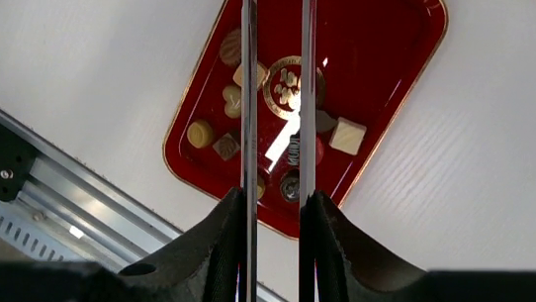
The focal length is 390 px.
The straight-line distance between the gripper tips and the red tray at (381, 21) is 224mm.
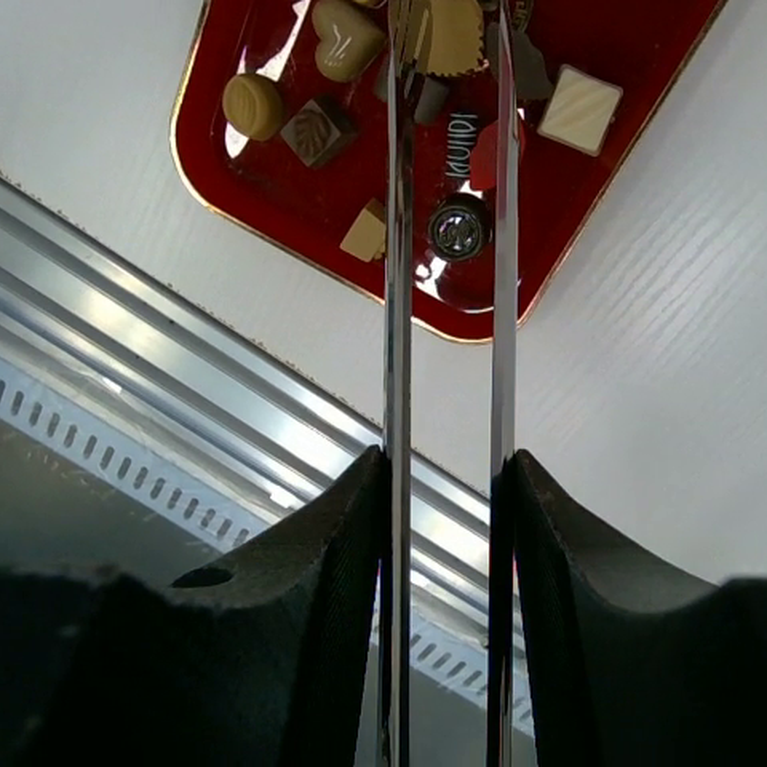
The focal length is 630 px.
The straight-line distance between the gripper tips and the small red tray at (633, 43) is 181mm.
